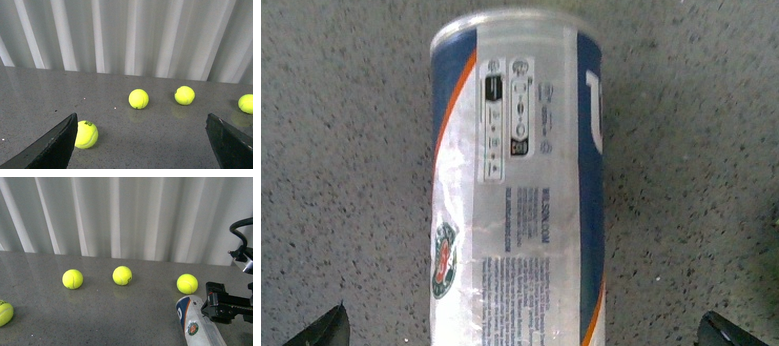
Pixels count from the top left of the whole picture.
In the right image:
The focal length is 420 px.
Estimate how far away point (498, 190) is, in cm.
15.2
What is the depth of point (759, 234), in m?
0.195
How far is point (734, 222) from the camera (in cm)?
19.8
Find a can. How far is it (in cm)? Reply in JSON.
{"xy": [512, 254], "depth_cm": 15.0}
